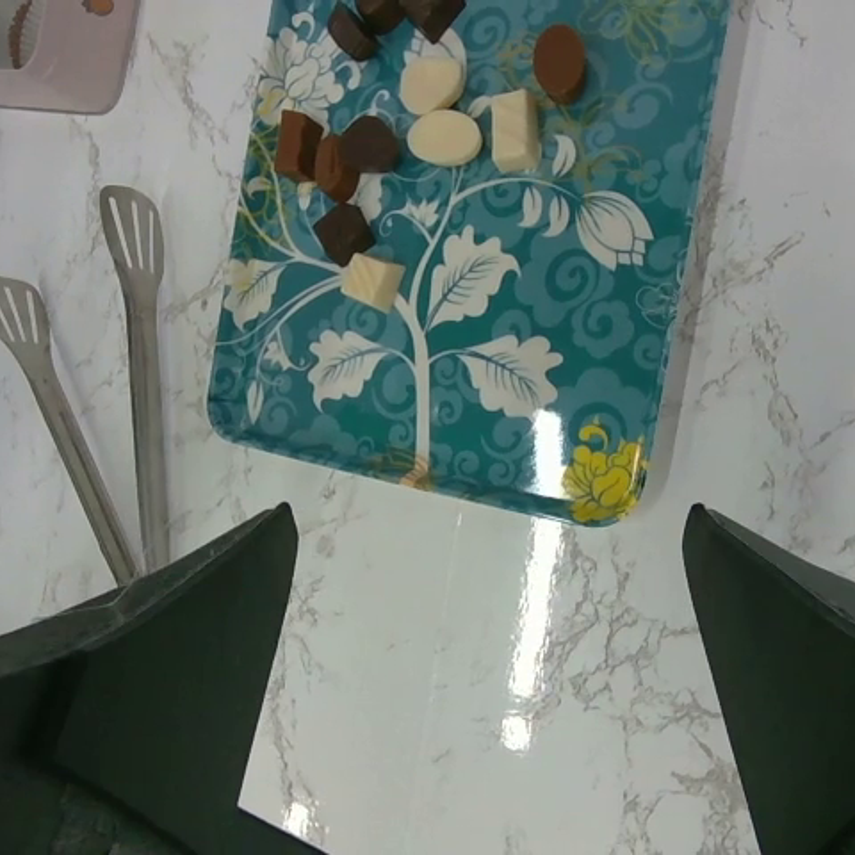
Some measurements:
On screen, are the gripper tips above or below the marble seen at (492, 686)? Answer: above
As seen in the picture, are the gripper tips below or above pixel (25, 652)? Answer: above
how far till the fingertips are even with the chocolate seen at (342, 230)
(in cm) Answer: 24.5 cm
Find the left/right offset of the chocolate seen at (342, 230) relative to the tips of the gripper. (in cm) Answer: left 7.9 cm
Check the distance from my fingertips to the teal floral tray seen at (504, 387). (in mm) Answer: 204 mm
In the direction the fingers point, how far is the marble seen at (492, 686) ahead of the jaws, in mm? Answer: 47 mm
